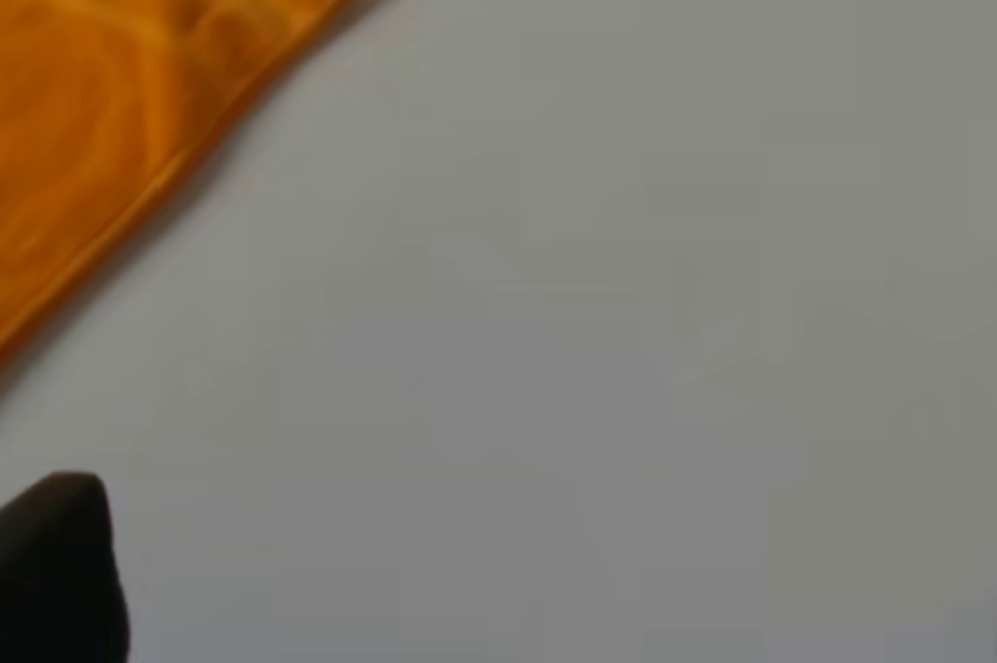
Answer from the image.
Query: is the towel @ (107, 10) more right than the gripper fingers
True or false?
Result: False
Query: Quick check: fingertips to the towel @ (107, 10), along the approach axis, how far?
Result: The gripper's remaining advance to be level with the towel @ (107, 10) is 39 centimeters.
